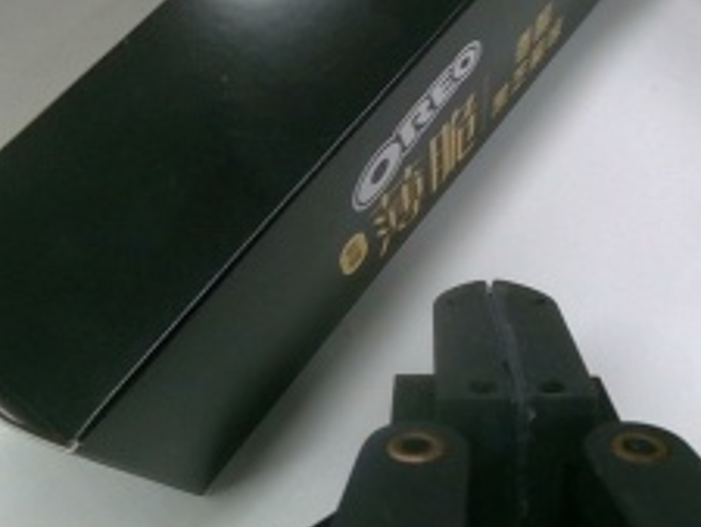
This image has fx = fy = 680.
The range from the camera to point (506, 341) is 88 millimetres.
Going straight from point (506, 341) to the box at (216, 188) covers 54 millimetres.
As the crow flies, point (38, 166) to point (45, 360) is 34 millimetres.
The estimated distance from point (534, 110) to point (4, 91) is 128 millimetres.
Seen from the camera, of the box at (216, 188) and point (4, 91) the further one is point (4, 91).
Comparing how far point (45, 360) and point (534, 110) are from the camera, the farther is point (534, 110).
